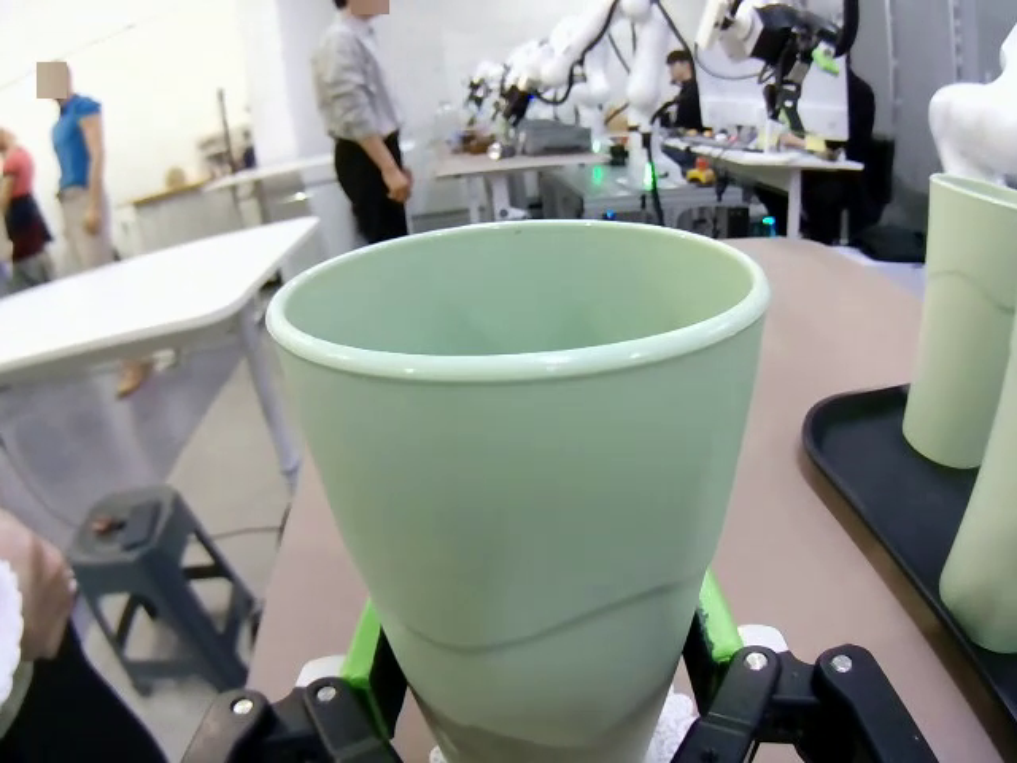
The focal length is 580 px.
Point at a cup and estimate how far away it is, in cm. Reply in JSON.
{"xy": [520, 393], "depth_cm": 5.9}
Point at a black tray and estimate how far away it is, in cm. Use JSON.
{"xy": [909, 499], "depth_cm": 25.5}
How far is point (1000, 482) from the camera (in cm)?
15.7
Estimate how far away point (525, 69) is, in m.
1.843
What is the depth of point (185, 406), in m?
2.366
